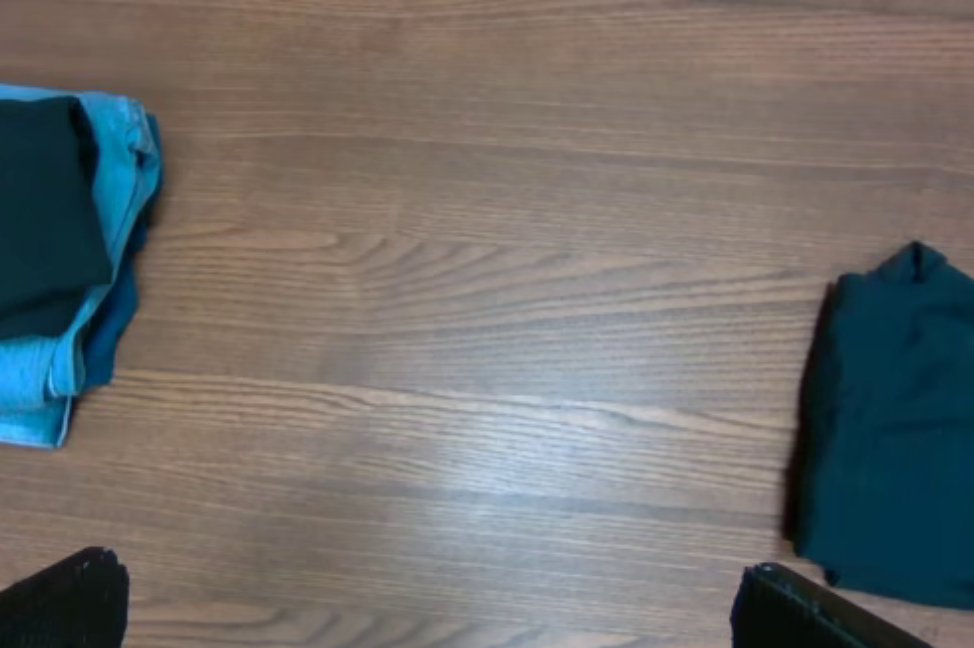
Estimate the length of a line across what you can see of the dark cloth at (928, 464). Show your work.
Real size: about 25.8 cm
Endpoints: (921, 601), (941, 255)
Size in pixels = sqrt((941 - 921)^2 + (601 - 255)^2) = 347 px
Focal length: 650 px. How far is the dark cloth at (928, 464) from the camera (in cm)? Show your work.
Distance from the camera = focal length * real size / size in pixels = 650 * 25.8 / 347 = 48.3 cm
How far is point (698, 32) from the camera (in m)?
0.566
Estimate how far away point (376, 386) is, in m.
0.491
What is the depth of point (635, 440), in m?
0.483
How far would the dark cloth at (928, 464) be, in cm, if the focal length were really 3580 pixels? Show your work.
Distance from the camera = focal length * real size / size in pixels = 3580 * 25.8 / 347 = 266.2 cm
